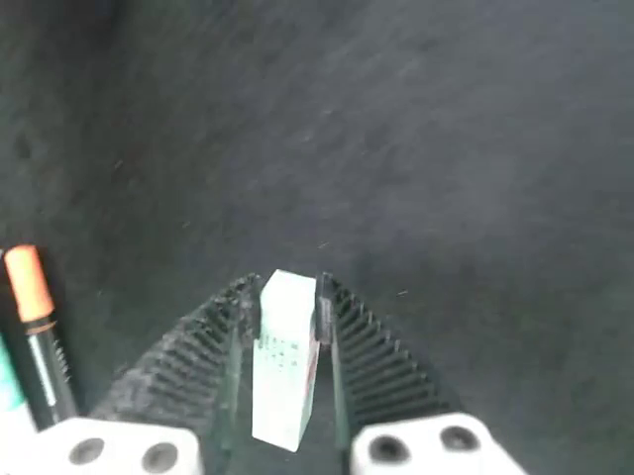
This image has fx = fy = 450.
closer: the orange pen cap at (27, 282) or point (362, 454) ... point (362, 454)
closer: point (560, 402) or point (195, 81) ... point (195, 81)
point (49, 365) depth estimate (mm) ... 177
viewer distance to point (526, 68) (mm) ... 171
